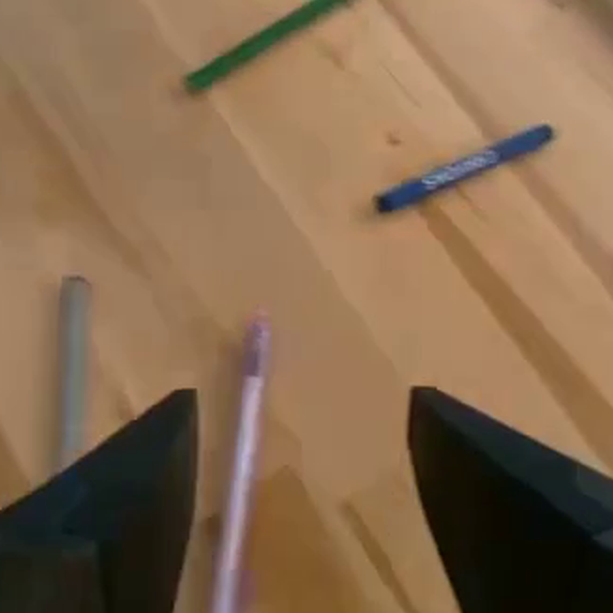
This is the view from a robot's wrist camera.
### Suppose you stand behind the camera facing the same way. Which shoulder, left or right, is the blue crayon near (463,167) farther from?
left

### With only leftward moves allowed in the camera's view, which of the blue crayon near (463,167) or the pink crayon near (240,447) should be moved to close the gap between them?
the blue crayon

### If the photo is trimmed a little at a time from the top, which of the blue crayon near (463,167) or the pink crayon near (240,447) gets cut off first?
the blue crayon

